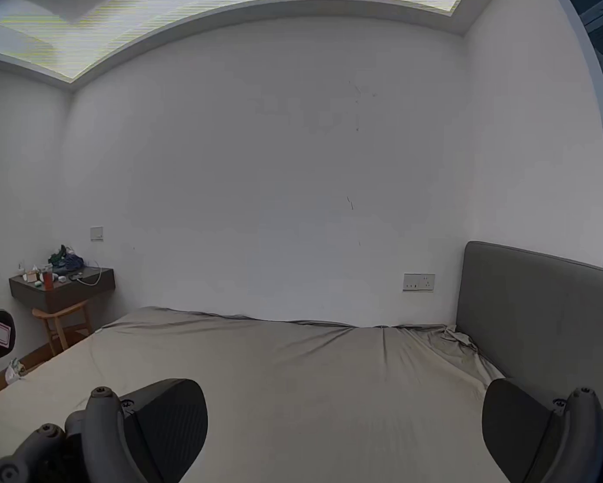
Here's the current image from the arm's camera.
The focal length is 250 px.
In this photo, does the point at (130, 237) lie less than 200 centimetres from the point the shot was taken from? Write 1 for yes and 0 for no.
1
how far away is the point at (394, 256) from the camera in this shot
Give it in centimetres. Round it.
That's 121 centimetres.
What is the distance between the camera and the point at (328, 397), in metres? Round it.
0.69 metres or so.
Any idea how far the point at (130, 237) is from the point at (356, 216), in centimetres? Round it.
Looks like 144 centimetres.
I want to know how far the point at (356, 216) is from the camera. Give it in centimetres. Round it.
Somewhere near 122 centimetres.
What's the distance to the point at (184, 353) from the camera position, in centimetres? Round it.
Estimated at 93 centimetres.
